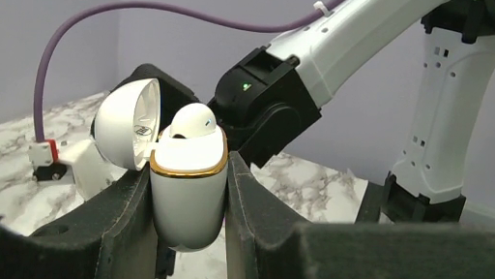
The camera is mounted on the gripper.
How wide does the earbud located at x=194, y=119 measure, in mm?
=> 15
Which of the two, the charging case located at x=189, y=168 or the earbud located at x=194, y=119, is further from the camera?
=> earbud
